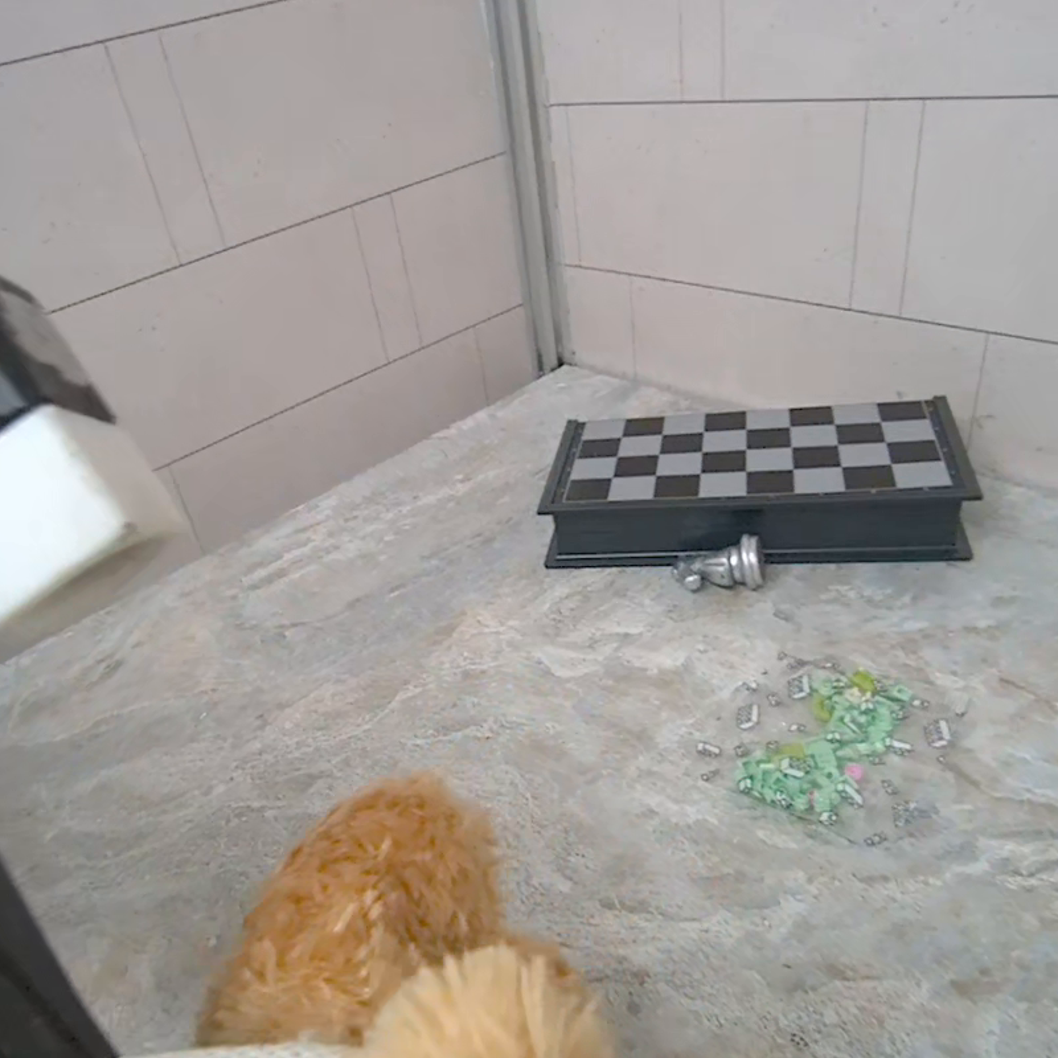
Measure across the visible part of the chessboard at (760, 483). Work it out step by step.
Actual span ≈ 24.8 cm
Edges: (544, 490), (975, 477)
Span in the image = sqrt((975 - 544)^2 + (490 - 477)^2) = 431 px
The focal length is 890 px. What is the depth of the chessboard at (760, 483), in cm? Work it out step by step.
Depth = focal length * actual span / span in the image = 890 * 24.8 / 431 = 51.2 cm
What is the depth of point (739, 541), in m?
0.51
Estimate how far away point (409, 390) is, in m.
0.81
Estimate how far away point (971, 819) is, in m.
0.37
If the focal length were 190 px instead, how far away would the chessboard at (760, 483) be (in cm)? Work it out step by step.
Depth = focal length * actual span / span in the image = 190 * 24.8 / 431 = 10.9 cm
